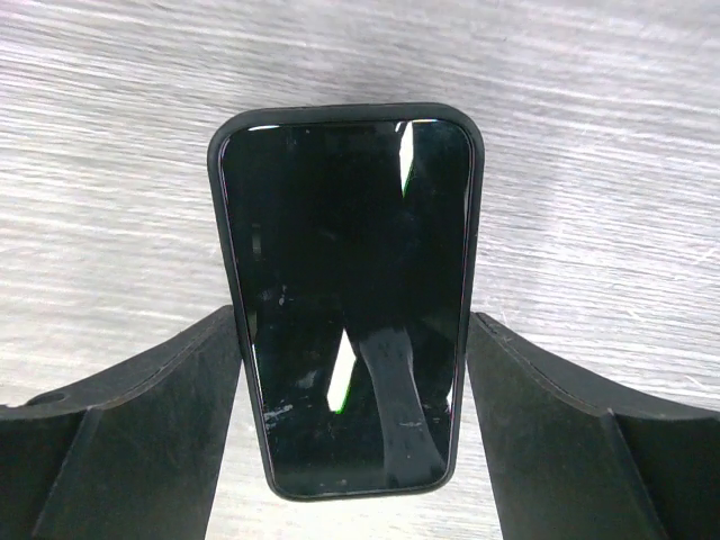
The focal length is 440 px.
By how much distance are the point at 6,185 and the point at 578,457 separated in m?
0.222

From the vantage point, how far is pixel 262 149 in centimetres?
11.8

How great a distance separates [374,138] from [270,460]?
118mm

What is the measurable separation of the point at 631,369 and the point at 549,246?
0.238 ft

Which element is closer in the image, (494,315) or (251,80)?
(251,80)

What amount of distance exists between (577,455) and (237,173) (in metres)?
0.101

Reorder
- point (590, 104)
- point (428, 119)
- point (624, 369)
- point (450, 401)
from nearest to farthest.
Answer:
point (428, 119), point (450, 401), point (590, 104), point (624, 369)

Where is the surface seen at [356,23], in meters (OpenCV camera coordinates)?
(-0.002, -0.095, 0.168)

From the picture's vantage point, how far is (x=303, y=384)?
14.8cm

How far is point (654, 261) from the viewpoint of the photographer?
19.1 centimetres

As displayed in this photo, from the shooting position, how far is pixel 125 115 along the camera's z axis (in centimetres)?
17.5

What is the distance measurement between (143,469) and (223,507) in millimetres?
161

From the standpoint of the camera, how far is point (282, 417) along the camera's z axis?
0.154m

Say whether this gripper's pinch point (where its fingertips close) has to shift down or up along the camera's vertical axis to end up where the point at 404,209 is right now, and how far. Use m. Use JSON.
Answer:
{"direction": "up", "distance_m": 0.035}

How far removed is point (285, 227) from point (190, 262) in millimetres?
80

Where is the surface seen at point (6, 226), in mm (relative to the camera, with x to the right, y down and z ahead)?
(-150, -18, 184)

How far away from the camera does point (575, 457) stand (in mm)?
73

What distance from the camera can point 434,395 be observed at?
0.153 meters

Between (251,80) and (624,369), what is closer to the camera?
(251,80)

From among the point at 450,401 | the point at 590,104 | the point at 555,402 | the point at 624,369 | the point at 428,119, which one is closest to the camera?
the point at 555,402

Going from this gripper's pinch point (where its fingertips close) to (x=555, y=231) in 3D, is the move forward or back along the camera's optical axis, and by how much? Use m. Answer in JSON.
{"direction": "forward", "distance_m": 0.038}

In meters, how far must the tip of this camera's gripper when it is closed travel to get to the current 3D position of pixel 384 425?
0.040

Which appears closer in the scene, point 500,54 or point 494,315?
point 500,54

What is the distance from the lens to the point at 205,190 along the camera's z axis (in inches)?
7.16

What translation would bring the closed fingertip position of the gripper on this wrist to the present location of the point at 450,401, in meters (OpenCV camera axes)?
(0.034, 0.028, 0.006)

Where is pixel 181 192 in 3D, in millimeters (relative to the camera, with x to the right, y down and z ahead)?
(-75, -32, 182)

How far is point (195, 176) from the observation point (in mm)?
180
